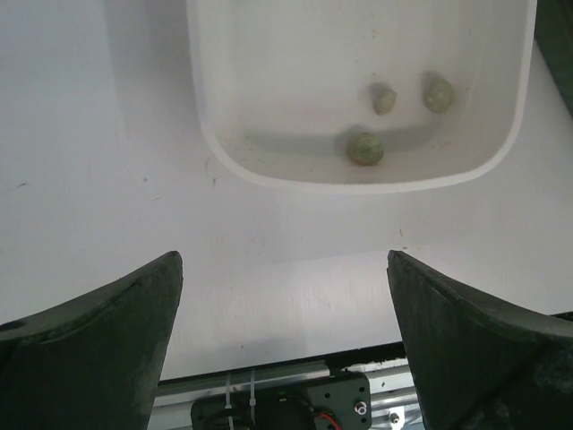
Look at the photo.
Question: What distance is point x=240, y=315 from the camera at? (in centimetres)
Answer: ~37 centimetres

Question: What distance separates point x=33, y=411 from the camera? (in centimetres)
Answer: ~7 centimetres

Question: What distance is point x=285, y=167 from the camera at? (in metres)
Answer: ~0.35 metres

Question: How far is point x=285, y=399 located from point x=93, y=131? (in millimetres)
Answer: ~335 millimetres

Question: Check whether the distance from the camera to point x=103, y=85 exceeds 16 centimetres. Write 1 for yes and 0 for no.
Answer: 1

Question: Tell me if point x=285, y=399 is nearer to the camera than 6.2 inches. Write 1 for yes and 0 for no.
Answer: 0

